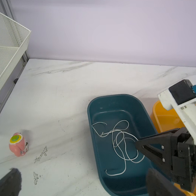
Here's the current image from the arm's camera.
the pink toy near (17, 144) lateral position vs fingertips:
16.0 centimeters left
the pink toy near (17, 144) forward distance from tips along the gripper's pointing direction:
17.4 centimeters
